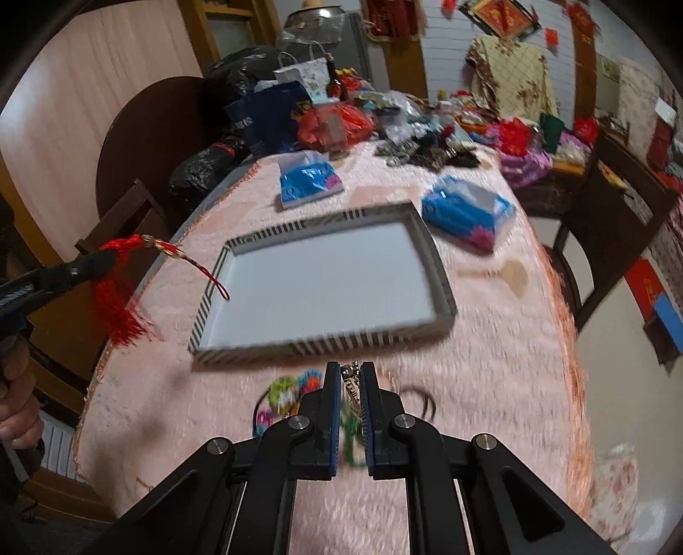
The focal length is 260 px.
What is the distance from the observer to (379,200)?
475 millimetres

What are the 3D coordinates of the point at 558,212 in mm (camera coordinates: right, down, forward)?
(1561, -658, 1351)

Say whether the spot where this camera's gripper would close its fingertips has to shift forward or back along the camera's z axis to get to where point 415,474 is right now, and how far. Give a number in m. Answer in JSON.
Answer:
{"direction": "back", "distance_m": 0.072}

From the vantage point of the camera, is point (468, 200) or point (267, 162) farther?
point (267, 162)

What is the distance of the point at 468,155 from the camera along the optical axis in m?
0.506

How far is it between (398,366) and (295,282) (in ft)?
0.634

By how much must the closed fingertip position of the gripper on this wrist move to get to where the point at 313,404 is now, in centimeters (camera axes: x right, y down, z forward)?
(-1.2, 0.1, -3.6)

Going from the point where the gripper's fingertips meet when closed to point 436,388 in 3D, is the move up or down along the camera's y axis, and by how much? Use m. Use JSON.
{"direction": "down", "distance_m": 0.051}

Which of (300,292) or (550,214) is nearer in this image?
(300,292)

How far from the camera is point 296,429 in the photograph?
7.5cm

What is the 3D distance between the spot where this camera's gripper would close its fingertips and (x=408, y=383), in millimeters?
152

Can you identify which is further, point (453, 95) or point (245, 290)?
point (453, 95)

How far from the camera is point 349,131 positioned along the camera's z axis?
631mm

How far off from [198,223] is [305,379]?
55.5cm

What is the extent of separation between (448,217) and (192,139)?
135.5 centimetres

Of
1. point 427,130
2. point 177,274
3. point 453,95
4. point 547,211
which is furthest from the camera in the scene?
point 453,95

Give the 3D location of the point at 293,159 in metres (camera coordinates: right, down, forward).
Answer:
(-0.105, -0.300, 0.481)

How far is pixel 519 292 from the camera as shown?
0.953ft

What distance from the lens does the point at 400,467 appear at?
0.065 meters

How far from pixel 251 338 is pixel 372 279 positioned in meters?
0.181

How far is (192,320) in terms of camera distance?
381mm

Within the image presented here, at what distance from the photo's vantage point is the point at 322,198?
0.521 m

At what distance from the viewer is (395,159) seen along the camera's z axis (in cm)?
58.7

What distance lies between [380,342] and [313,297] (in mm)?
117

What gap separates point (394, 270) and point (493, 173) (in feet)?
1.325

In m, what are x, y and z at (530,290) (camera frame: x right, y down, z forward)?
(0.251, -0.018, 0.288)

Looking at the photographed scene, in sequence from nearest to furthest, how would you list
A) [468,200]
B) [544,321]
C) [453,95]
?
[544,321] < [468,200] < [453,95]
